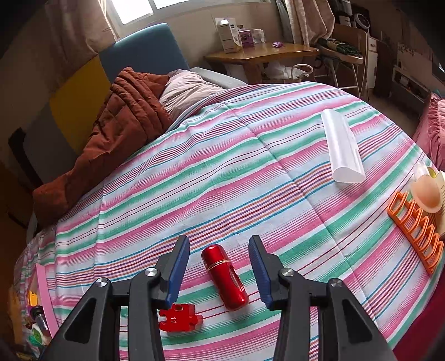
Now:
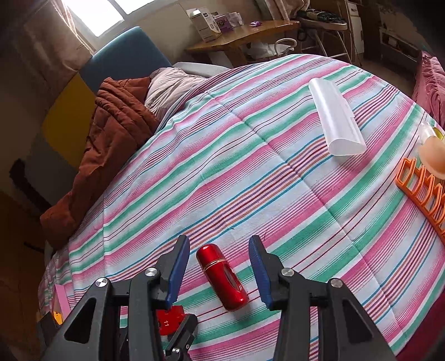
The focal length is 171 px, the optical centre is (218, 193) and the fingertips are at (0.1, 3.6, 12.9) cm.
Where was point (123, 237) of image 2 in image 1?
[121, 227]
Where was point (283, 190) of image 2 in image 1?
[288, 205]
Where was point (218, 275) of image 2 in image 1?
[222, 275]
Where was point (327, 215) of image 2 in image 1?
[325, 232]
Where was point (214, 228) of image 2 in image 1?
[220, 231]
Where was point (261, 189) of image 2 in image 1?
[268, 201]
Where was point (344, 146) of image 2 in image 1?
[347, 174]
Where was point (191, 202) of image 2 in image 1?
[198, 204]
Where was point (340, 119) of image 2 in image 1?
[346, 150]
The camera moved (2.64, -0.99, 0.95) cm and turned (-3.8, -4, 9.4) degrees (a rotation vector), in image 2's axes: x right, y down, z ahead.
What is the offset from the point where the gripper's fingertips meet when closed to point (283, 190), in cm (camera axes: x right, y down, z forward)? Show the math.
In image 1: (288, 205)
Lens distortion: too large to triangulate
Depth by eye: about 17.7 cm
Right of the camera: about 7.0 cm
Down from the camera: about -0.4 cm
From the fingertips = (right, down, depth) - fingertips = (7.0, -0.4, 17.7) - (0.1, 3.6, 12.9) = (6.9, -4.0, 4.8) cm
Between the fingers? no
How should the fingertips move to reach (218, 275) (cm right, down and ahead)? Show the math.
In image 1: (222, 275)
Lens distortion: small
With the camera's turn undone = (222, 275) rotated by (3.8, 4, -9.4) degrees = (246, 259)
Shift in x = 246 - 218 = 28 px
Pixels from centre = 246 - 218 = 28 px
Depth = (focal length * move right - pixels from centre * move ahead) / shift = (171 * 2.64 - 28 * 0.95) / 28 = (451.44 - 26.6) / 28 = 424.84 / 28 = 15.2 cm
Right of the camera: about 0.0 cm
Down from the camera: about 8.0 cm
From the fingertips = (right, down, depth) - fingertips = (0.0, 8.0, 15.2) - (0.1, 3.6, 12.9) = (-0.1, 4.4, 2.3) cm
Between the fingers? no
